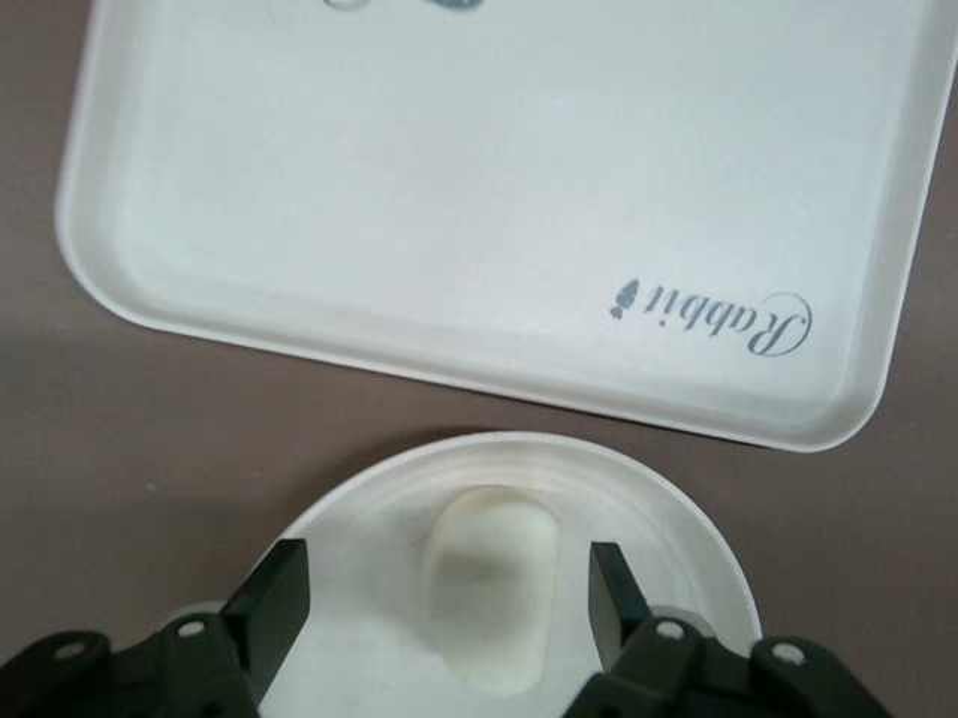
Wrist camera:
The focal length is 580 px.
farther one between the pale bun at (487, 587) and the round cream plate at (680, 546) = round cream plate
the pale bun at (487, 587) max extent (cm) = 6.2
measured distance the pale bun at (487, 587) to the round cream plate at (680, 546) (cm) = 8.0
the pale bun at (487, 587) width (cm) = 4.1
